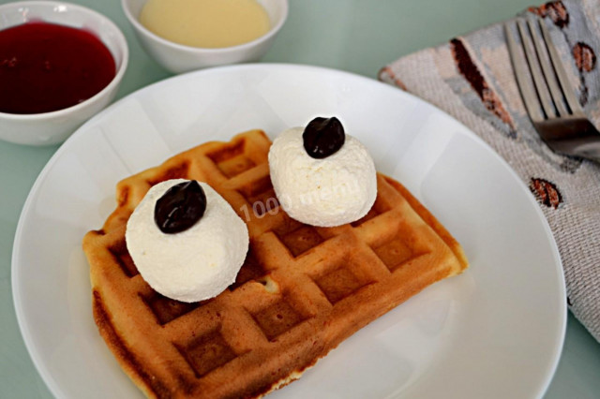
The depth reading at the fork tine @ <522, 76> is 451mm.
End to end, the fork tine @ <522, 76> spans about 50mm.
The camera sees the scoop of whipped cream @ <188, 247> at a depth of 335mm.
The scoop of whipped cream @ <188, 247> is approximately 44mm in width.
